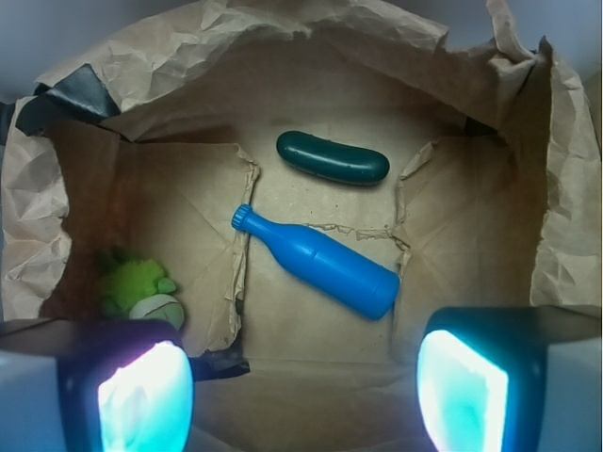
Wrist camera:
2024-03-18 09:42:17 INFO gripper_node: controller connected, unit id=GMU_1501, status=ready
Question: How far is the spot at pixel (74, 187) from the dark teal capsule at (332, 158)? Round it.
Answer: Somewhere around 15 cm.

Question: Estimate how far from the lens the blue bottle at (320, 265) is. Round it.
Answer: I'd say 18 cm.

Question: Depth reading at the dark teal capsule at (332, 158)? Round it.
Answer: Around 19 cm.

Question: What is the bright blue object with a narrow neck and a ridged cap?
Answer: It is a toy-like plastic bottle.

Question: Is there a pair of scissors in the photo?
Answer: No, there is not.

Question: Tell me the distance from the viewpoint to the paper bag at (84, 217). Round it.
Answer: It's 19 cm away.

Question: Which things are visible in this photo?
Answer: A blue bottle, a dark green rounded elongated object, a bright green and white object, brown paper, black tape and two lit gripper fingers.

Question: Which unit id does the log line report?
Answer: The log line reports the unit id GMU_1501.

